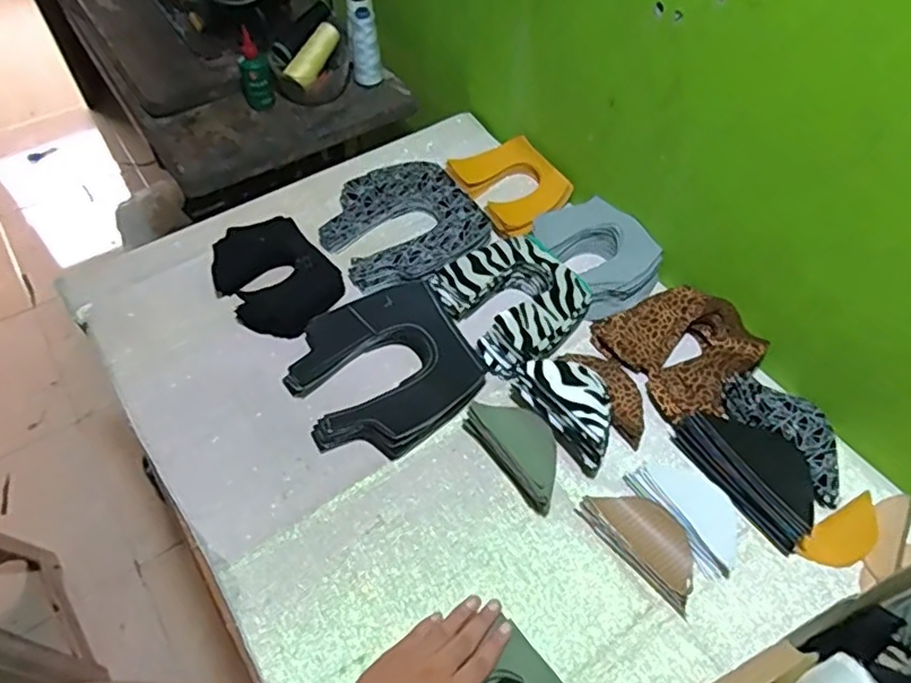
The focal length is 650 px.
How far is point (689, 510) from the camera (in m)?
0.618
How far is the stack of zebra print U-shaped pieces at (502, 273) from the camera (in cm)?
75.3
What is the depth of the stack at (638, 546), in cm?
61.5
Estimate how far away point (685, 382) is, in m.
0.702
